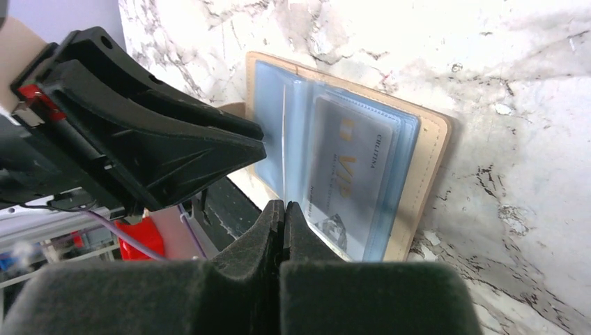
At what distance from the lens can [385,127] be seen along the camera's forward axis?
0.471 ft

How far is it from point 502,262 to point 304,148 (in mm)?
121

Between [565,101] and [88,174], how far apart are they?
0.707 feet

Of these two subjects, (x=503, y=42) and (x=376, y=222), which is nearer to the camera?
(x=503, y=42)

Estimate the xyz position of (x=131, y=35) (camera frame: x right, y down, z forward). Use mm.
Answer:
(-277, -222, 500)

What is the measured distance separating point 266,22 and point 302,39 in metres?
0.040

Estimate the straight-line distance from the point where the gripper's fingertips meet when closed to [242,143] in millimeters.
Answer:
70

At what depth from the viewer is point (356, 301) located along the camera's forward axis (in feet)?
0.101

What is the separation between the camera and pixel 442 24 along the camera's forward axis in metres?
0.118

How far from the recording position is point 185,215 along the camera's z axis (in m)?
0.494

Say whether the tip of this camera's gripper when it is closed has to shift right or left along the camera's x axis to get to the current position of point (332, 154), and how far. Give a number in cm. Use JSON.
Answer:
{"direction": "right", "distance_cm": 2.6}

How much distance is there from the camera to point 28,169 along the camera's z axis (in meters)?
0.167

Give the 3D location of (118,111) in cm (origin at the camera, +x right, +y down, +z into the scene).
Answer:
(-9.2, -3.0, 15.4)

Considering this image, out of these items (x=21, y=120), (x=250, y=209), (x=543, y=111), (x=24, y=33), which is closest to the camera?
(x=543, y=111)

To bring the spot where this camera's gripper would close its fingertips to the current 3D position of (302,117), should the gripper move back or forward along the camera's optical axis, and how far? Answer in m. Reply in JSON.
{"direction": "forward", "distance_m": 0.040}

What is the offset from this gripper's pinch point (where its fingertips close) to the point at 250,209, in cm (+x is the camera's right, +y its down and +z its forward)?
(-4.2, 2.2, 15.4)

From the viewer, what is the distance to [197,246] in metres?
0.471

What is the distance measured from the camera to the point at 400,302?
0.031 metres

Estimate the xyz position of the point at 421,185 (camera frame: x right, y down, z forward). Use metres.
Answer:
(0.057, 0.007, 0.138)

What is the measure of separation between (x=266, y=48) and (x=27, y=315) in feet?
0.683

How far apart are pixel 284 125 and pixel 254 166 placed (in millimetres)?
69

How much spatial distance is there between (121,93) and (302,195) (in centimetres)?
13.0

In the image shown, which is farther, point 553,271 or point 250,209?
point 250,209

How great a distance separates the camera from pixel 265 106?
22.2 cm

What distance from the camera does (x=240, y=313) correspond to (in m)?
0.052

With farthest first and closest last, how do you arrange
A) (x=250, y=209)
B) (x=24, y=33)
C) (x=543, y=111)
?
(x=250, y=209) > (x=24, y=33) > (x=543, y=111)

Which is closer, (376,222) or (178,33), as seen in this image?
(376,222)
